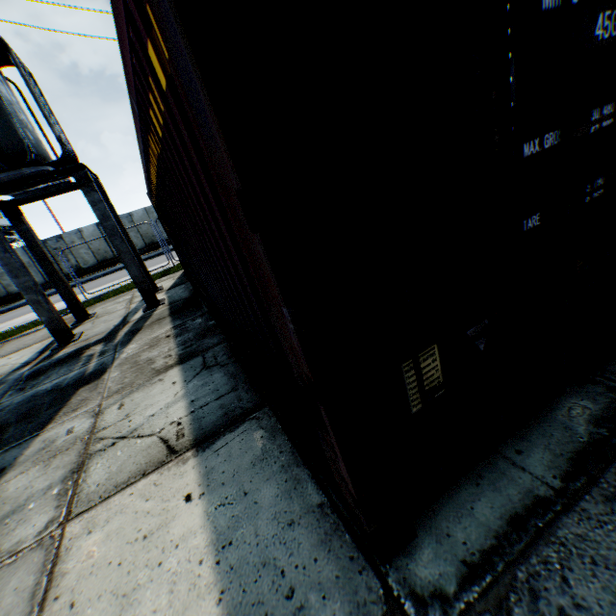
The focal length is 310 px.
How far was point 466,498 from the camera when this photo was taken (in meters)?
1.79

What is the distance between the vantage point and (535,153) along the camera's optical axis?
1.49m

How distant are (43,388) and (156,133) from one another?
17.7 ft

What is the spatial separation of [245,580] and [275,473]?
671mm

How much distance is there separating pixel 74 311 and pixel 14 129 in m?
4.93

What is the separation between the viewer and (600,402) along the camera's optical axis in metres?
2.06

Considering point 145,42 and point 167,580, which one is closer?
point 145,42

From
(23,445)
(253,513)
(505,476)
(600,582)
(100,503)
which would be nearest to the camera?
(600,582)

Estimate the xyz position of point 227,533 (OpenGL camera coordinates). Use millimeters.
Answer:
(-531, -1491, -2035)

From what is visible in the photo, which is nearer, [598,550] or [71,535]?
[598,550]

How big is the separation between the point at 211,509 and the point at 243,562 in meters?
0.50

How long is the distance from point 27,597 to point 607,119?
15.1 ft

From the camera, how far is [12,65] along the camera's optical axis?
7.40 meters

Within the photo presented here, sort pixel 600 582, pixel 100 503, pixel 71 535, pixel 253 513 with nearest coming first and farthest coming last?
1. pixel 600 582
2. pixel 253 513
3. pixel 71 535
4. pixel 100 503

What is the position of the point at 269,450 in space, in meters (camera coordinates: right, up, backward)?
(-0.32, -1.19, -2.56)

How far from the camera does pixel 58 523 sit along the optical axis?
2.56 meters

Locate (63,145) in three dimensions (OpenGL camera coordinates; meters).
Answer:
(-5.60, 3.71, -7.04)

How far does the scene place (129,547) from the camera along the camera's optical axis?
216 centimetres

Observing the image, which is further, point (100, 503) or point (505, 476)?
point (100, 503)

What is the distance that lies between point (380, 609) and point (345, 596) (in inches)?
7.2

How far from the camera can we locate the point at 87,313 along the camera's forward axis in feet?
31.4

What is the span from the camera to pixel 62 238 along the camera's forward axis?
22938mm

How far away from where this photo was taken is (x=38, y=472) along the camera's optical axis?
327 centimetres
